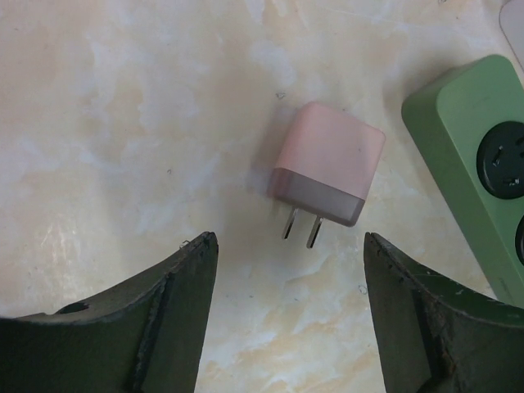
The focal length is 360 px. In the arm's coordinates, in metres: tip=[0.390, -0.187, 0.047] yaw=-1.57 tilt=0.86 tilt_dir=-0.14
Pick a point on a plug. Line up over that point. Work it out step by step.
Plug: at (326, 165)
Going straight down, the gripper lands at: (280, 234)
Offset right in the image ≈ 0.015 m
Offset up in the image ≈ 0.032 m
Image right, in the arm's axes = (cos(yaw), sin(yaw)) = (cos(-1.57), sin(-1.57)) = (0.001, -1.000)
Image up, in the arm's axes = (-sin(yaw), cos(yaw)) = (1.000, 0.001)
Move = offset right × image right + offset up × image up = 0.015 × (0.001, -1.000) + 0.032 × (1.000, 0.001) = (0.032, -0.015) m
Goal = tip + move = (0.390, -0.187) + (0.032, -0.015) = (0.422, -0.202) m
Distance to move = √(0.032² + (-0.015)²) = 0.035 m
Already lined up (within 0.02 m)? 0.035 ≥ 0.02, so no
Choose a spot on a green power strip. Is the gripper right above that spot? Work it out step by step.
Green power strip: at (471, 101)
Going straight down, the gripper lands at: (280, 234)
Offset right in the image ≈ 0.083 m
Offset up in the image ≈ 0.062 m
Image right, in the arm's axes = (cos(yaw), sin(yaw)) = (cos(-1.57), sin(-1.57)) = (0.001, -1.000)
Image up, in the arm's axes = (-sin(yaw), cos(yaw)) = (1.000, 0.001)
Move = offset right × image right + offset up × image up = 0.083 × (0.001, -1.000) + 0.062 × (1.000, 0.001) = (0.062, -0.083) m
Goal = tip + move = (0.390, -0.187) + (0.062, -0.083) = (0.452, -0.270) m
Distance to move = √(0.062² + (-0.083)²) = 0.104 m
Lined up (within 0.02 m)? 0.104 ≥ 0.02, so no
